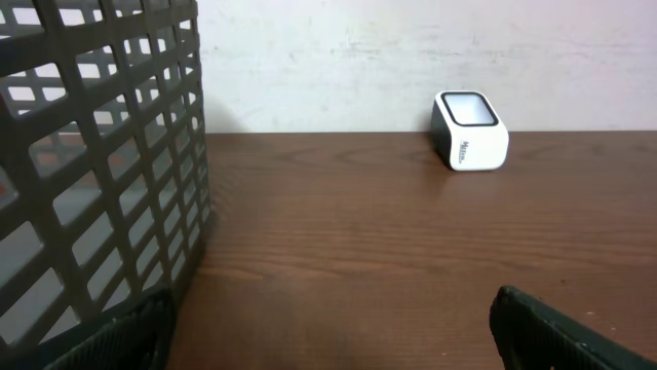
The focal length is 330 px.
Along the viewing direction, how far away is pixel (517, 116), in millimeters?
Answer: The camera is 611 millimeters from pixel (517, 116).
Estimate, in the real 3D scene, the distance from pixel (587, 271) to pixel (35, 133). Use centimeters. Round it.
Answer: 43 centimeters
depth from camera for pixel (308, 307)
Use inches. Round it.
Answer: Approximately 11 inches.
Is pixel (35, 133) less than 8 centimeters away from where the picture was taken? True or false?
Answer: False.
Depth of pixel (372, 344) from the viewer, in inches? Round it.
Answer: Close to 10 inches.
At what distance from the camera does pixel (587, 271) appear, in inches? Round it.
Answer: Roughly 13 inches from the viewpoint.
